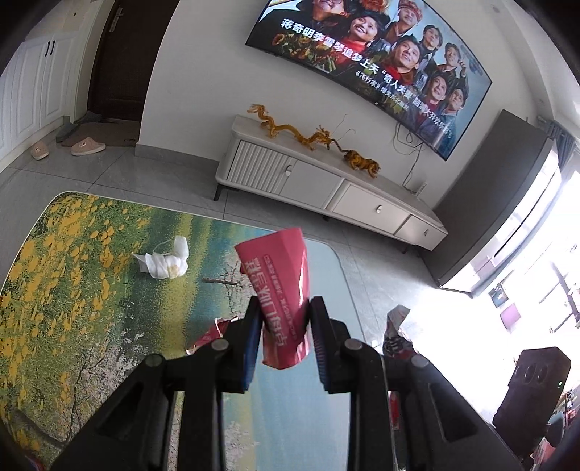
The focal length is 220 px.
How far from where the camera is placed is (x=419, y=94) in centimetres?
94.4

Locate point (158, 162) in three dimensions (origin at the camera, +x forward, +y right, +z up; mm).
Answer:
(1166, -808, 512)

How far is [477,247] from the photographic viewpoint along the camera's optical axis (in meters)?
1.285

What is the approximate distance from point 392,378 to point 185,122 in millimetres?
1392

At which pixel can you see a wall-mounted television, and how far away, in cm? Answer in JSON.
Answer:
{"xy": [373, 61], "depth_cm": 81.9}

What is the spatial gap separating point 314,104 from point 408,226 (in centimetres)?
105.5

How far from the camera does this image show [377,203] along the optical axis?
128.4 centimetres

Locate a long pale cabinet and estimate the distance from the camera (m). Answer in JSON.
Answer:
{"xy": [326, 188], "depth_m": 1.168}

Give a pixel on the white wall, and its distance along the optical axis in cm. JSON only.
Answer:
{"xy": [203, 83], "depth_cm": 90.4}

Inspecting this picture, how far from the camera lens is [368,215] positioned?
1.342 metres

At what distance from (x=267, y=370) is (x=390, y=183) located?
5.047 ft

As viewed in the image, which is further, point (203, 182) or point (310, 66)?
point (203, 182)

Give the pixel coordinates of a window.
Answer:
(526,275)

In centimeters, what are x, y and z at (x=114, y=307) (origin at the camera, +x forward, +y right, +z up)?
(19.8, -20.6, -7.6)

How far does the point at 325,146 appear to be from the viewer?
48.43 inches

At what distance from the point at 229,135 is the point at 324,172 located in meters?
0.590

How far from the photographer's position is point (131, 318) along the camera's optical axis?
0.202 m

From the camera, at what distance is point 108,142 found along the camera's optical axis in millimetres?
1083

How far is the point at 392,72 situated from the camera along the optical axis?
0.860 m

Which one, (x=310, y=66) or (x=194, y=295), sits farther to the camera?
(x=310, y=66)

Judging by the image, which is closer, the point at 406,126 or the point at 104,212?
the point at 104,212
